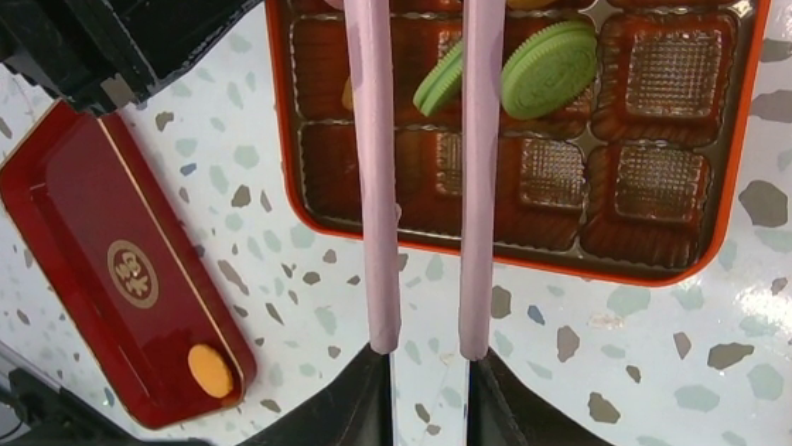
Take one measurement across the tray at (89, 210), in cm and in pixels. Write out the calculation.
True size ~ 24.0 cm
Opposite edges: (41, 122), (203, 413)
Apparent size = sqrt((203 - 41)**2 + (413 - 122)**2) = 333 px
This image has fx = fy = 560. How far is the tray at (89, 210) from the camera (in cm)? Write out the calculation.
Depth = focal length * true size / apparent size = 560 * 24.0 / 333 = 40.4 cm
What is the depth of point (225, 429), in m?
0.45
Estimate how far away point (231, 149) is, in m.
0.34
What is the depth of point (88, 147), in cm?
39.7
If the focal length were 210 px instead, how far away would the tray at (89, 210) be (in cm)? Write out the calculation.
Depth = focal length * true size / apparent size = 210 * 24.0 / 333 = 15.1 cm
